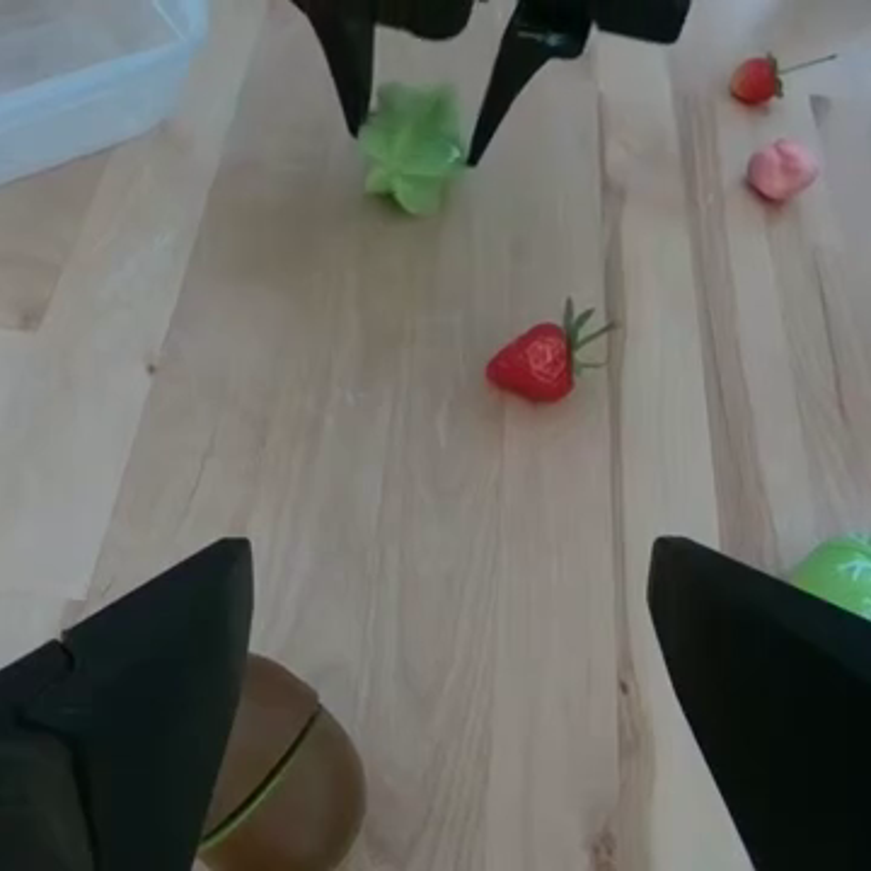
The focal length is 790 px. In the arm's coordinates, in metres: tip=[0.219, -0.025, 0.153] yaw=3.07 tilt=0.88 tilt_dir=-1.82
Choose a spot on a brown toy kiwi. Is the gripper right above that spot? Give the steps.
Brown toy kiwi: pixel (289, 799)
Where the gripper would land: (329, 730)
Gap right in the picture ≈ -0.010 m
Gap up in the picture ≈ -0.018 m
Picture right, in the arm's axes = (cos(yaw), sin(yaw)) = (cos(3.07), sin(3.07)) = (-0.997, 0.072)
Picture up, in the arm's axes = (-sin(yaw), cos(yaw)) = (-0.072, -0.997)
Move = gap right × picture right + gap up × picture up = -0.010 × (-0.997, 0.072) + (-0.018) × (-0.072, -0.997) = (0.011, 0.017) m
Target = tip + move = (0.219, -0.025) + (0.011, 0.017) = (0.230, -0.008) m
Length of the move = √(0.011² + 0.017²) = 0.02025 m
Lined up (within 0.02 m)? 0.02025 ≥ 0.02, so no
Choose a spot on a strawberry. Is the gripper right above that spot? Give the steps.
Strawberry: pixel (535, 366)
Where the gripper would land: (329, 730)
Gap right in the picture ≈ 0.079 m
Gap up in the picture ≈ 0.142 m
Picture right, in the arm's axes = (cos(yaw), sin(yaw)) = (cos(3.07), sin(3.07)) = (-0.997, 0.072)
Picture up, in the arm's axes = (-sin(yaw), cos(yaw)) = (-0.072, -0.997)
Move = gap right × picture right + gap up × picture up = 0.079 × (-0.997, 0.072) + 0.142 × (-0.072, -0.997) = (-0.089, -0.136) m
Target = tip + move = (0.219, -0.025) + (-0.089, -0.136) = (0.130, -0.161) m
Length of the move = √((-0.089)² + (-0.136)²) = 0.163 m
Lined up (within 0.02 m)? 0.163 ≥ 0.02, so no
